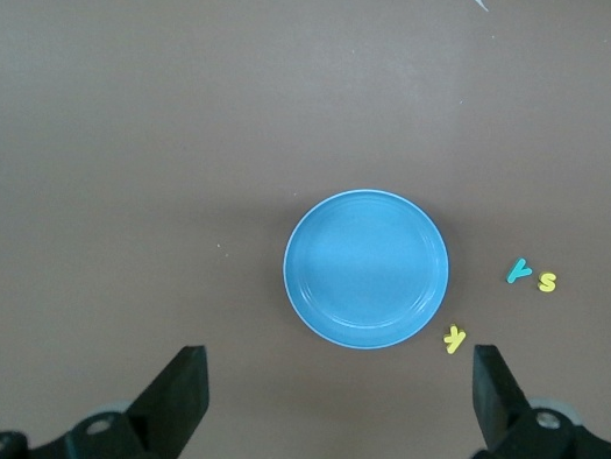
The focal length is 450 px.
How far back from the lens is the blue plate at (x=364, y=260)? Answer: approximately 22.0 in
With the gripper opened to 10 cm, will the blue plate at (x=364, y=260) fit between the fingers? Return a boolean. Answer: false
